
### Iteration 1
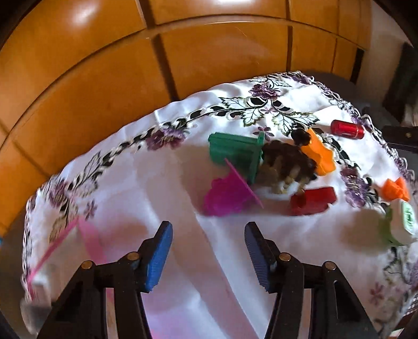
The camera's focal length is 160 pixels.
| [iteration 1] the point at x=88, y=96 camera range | 23.2 centimetres |

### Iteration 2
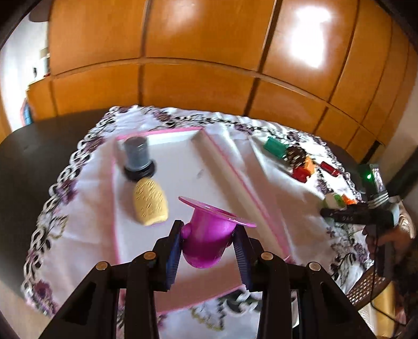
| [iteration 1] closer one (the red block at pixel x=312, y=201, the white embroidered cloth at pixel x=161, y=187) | the red block |

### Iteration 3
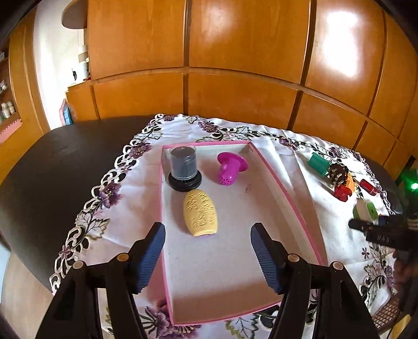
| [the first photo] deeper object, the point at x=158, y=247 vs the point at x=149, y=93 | the point at x=149, y=93 |
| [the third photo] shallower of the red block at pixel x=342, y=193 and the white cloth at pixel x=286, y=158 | the red block |
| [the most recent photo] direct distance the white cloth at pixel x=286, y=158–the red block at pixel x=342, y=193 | 16.6 centimetres |
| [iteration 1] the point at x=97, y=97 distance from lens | 24.6 centimetres |
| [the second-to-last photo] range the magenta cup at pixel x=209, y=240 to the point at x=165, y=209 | 12.0 centimetres |
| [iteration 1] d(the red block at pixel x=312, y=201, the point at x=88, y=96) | 38.8 centimetres |
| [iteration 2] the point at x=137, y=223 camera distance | 19.6 centimetres |
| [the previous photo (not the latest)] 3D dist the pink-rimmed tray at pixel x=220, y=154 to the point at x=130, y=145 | 15.5 centimetres |
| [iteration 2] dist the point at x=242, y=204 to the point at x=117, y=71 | 53.1 centimetres |
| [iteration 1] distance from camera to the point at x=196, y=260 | 13.0 centimetres |
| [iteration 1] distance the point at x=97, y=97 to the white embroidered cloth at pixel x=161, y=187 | 24.4 centimetres |
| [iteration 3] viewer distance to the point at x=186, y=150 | 24.8 centimetres |
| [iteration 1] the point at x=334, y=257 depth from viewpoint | 10.9 centimetres |
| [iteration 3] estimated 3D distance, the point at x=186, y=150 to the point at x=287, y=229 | 19.7 centimetres |
